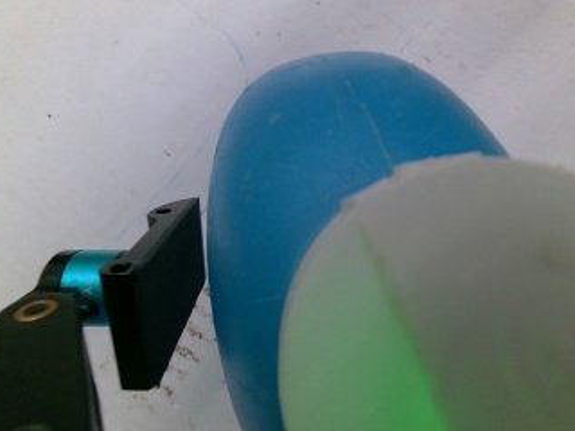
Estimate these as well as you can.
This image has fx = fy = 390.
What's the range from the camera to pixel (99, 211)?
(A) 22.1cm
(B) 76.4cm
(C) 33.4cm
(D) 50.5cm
(A)
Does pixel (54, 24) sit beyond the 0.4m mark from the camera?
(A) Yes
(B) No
(B)
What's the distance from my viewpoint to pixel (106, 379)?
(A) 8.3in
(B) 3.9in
(A)
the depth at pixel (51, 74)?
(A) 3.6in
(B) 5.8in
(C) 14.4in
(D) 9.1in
(D)
